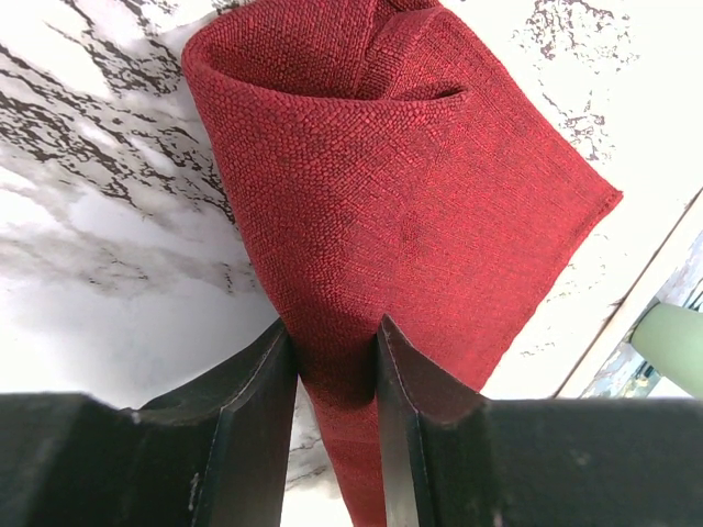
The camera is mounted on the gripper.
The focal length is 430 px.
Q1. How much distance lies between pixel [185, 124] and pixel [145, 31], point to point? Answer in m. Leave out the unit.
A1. 0.020

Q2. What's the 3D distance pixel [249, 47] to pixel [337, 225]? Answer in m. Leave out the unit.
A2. 0.046

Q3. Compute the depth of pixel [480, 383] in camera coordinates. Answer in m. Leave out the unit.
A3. 0.274

